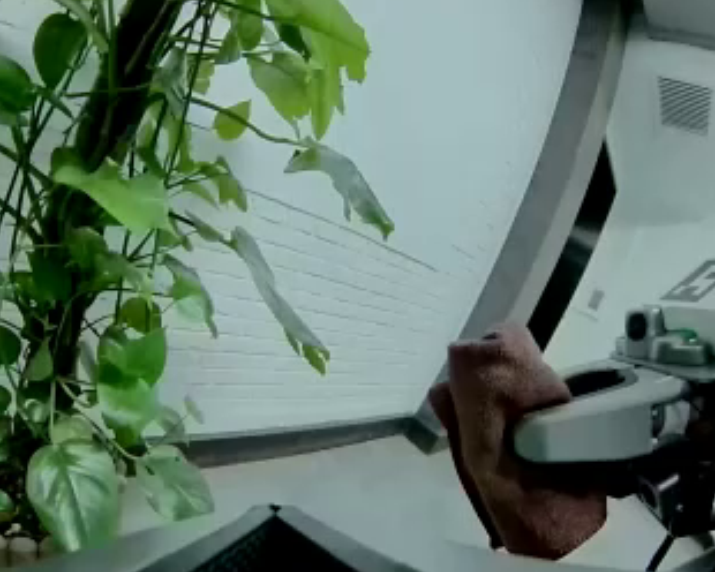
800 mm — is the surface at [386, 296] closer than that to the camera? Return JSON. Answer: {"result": false}
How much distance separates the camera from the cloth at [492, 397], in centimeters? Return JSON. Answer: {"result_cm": 17.2}
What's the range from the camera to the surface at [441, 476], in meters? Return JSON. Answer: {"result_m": 1.906}
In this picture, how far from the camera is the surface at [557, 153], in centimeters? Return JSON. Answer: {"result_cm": 186.0}
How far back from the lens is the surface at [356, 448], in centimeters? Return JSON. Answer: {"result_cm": 177.9}
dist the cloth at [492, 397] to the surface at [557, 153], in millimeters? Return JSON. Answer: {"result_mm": 2135}
